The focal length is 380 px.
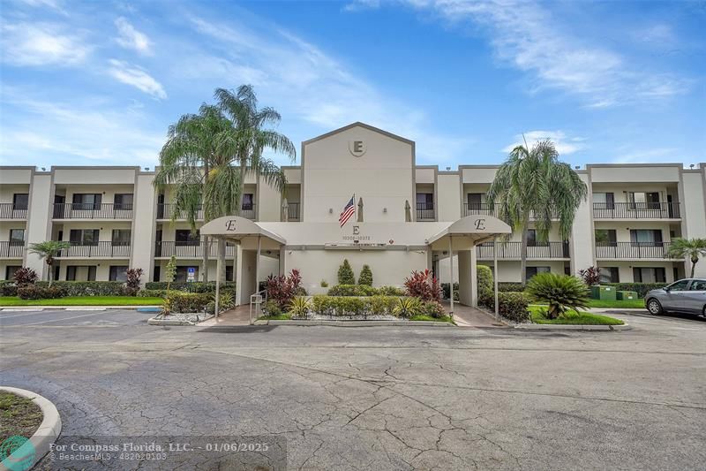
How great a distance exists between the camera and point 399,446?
3.85m

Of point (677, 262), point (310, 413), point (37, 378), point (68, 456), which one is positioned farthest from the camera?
point (677, 262)

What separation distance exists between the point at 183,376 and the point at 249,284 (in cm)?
1328

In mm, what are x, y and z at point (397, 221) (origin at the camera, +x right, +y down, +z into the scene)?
(2721, -862, 23312)

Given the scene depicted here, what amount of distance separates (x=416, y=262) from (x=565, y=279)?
7.71 meters

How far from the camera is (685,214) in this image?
1093 inches

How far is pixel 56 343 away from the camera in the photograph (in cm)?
1005

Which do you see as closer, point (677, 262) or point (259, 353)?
point (259, 353)

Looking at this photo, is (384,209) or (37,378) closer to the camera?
(37,378)

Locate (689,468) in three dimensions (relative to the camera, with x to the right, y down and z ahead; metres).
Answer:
(3.02, 2.09, 3.43)

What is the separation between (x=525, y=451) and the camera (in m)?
3.76

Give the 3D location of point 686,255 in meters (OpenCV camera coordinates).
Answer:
(22.64, 1.38, 25.95)

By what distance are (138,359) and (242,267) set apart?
10.5m

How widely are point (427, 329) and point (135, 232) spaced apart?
2525 cm

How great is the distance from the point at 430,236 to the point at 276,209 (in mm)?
13623

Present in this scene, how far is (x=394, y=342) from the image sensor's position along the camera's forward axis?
10039 millimetres

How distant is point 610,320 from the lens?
44.2 ft

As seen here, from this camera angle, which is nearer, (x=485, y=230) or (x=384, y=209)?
(x=485, y=230)

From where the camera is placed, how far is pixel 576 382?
20.5 ft

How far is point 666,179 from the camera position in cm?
2809

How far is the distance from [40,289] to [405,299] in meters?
23.0

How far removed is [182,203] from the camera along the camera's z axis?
21.8 m

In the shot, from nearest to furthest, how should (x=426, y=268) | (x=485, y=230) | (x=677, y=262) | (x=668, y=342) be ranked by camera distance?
(x=668, y=342) < (x=485, y=230) < (x=426, y=268) < (x=677, y=262)
